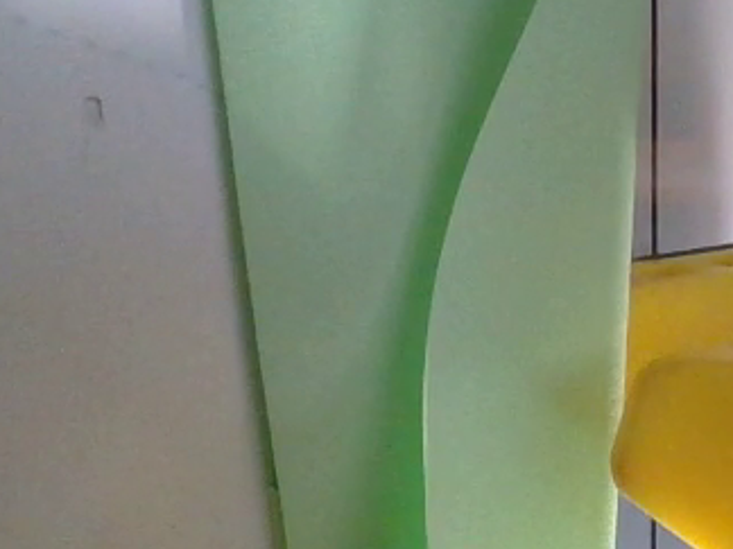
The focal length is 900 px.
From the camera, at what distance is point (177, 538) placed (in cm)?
7.7

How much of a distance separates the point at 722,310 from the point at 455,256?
0.054 meters

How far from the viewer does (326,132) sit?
0.089m

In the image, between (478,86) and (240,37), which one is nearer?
(240,37)

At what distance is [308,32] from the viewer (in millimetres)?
87

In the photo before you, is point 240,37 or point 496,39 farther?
point 496,39

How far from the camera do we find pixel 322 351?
0.090m

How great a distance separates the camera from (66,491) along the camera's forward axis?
67mm

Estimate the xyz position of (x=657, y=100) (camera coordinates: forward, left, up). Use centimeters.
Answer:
(18.4, -6.0, 3.6)

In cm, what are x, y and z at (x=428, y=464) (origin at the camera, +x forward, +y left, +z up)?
(9.6, -0.7, -2.1)

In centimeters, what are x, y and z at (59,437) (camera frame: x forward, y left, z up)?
(6.7, 2.3, -1.2)

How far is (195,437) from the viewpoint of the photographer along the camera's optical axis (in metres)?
0.078

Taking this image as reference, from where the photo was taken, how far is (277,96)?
0.276 ft

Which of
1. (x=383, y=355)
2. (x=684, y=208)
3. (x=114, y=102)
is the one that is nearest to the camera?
(x=114, y=102)

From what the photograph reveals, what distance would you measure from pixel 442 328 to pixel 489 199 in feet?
0.050

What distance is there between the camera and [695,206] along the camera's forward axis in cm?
21.3

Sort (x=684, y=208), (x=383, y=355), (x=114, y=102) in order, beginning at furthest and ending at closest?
(x=684, y=208)
(x=383, y=355)
(x=114, y=102)

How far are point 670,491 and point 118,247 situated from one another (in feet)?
0.193

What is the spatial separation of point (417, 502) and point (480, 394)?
0.015 m

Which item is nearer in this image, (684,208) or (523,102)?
(523,102)

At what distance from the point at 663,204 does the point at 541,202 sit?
100mm

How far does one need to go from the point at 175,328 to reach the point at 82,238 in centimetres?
1.2

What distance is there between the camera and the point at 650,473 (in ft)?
0.297
